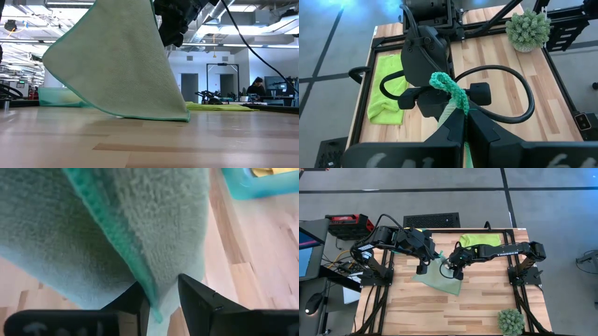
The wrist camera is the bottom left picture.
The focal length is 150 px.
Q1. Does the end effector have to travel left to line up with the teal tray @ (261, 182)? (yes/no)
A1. No.

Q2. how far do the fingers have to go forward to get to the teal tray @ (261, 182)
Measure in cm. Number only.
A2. 22.1

